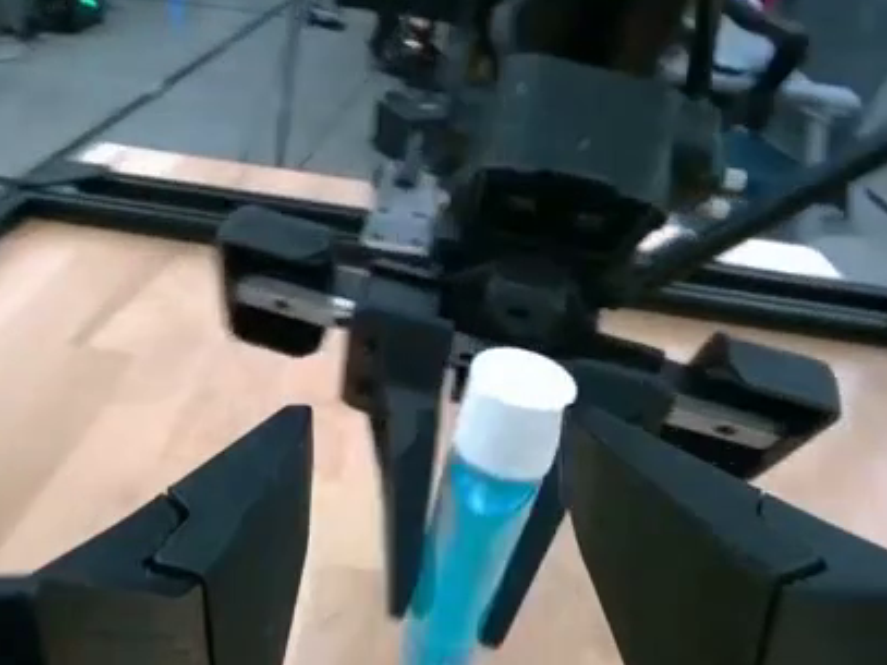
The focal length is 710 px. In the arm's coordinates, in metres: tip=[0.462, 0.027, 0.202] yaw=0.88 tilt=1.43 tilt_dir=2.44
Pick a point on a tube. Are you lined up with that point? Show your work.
Tube: pixel (493, 478)
Where the gripper would land if it went straight down: below the image
Error right in the image ≈ 0.018 m
Error up in the image ≈ 0.025 m
Image right, in the arm's axes = (cos(yaw), sin(yaw)) = (cos(0.88), sin(0.88)) = (0.637, 0.771)
Image up, in the arm's axes = (-sin(yaw), cos(yaw)) = (-0.771, 0.637)
Move = error right · image right + error up · image up = 0.018 · (0.637, 0.771) + 0.025 · (-0.771, 0.637) = (-0.008, 0.030) m
Goal = tip + move = (0.462, 0.027) + (-0.008, 0.030) = (0.454, 0.057) m
Distance to move = √((-0.008)² + 0.030²) = 0.031 m
Lined up (within 0.02 m)? 0.031 ≥ 0.02, so no
